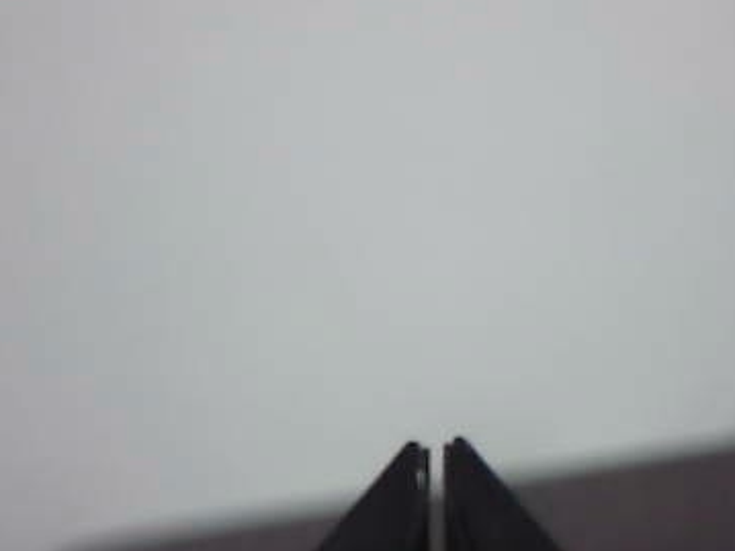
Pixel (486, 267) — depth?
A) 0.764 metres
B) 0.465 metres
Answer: A) 0.764 metres
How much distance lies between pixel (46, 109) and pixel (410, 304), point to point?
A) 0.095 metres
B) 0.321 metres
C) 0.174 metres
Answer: B) 0.321 metres
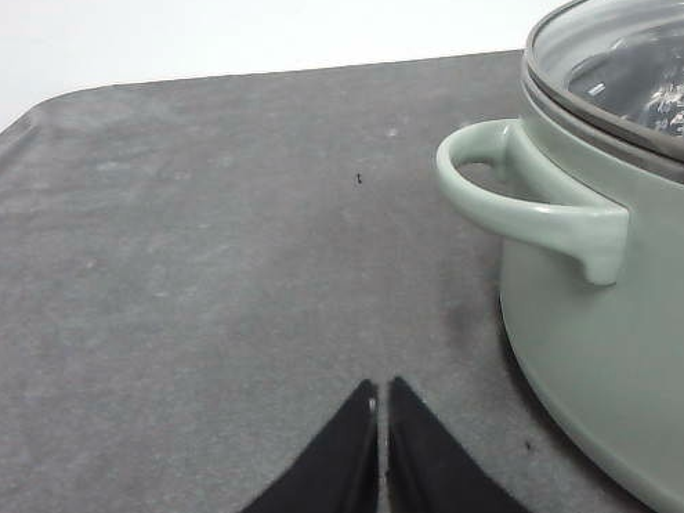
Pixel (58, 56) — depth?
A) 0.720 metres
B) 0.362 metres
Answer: A) 0.720 metres
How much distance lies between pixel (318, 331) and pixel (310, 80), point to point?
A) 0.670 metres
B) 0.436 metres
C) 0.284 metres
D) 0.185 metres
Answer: B) 0.436 metres
